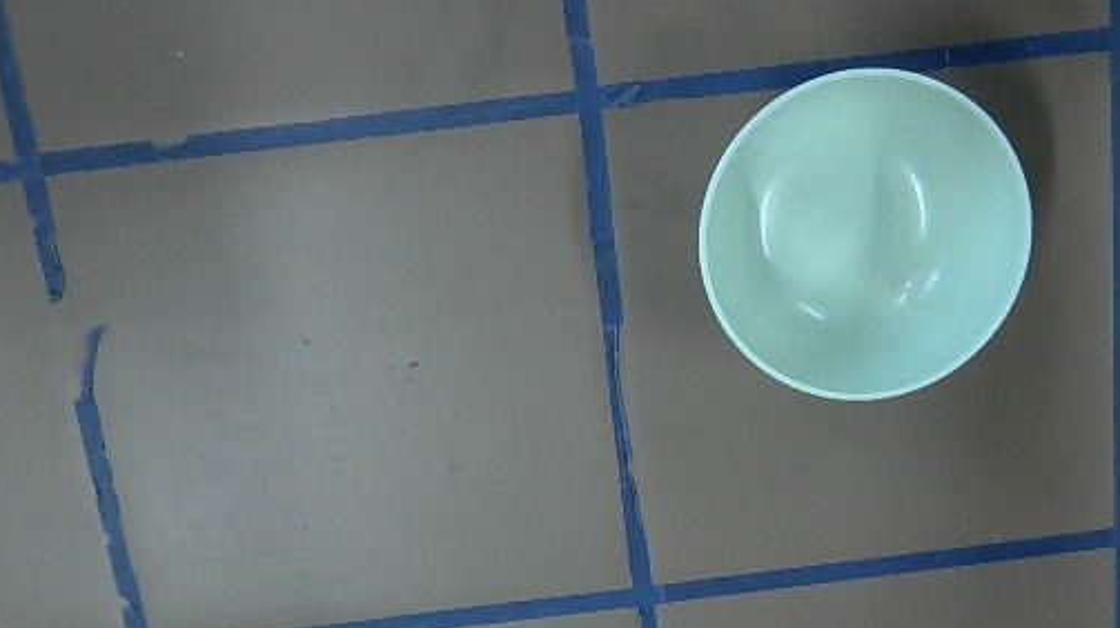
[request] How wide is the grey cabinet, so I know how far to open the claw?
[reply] Can't see any grey cabinet.
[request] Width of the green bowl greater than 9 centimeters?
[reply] Yes.
